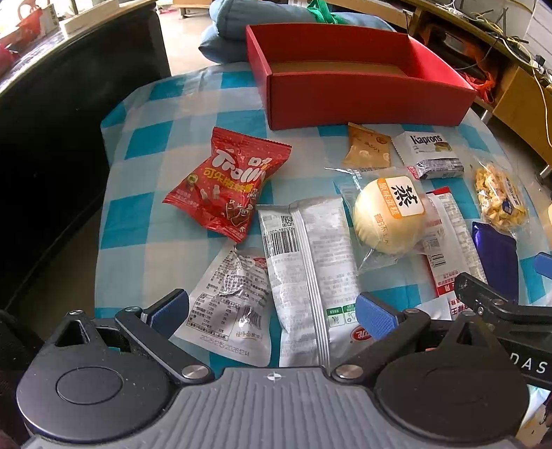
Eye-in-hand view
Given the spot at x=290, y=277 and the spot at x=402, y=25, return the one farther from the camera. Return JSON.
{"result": "spot at x=402, y=25"}
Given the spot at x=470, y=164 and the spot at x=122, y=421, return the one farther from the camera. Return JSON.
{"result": "spot at x=470, y=164"}
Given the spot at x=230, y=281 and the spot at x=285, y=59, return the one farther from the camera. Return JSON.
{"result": "spot at x=285, y=59"}
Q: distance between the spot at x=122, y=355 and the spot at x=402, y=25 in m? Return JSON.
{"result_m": 1.043}
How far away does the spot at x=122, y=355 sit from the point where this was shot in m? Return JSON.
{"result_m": 0.059}
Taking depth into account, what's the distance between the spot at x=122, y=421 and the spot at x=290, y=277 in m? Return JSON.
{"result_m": 0.149}
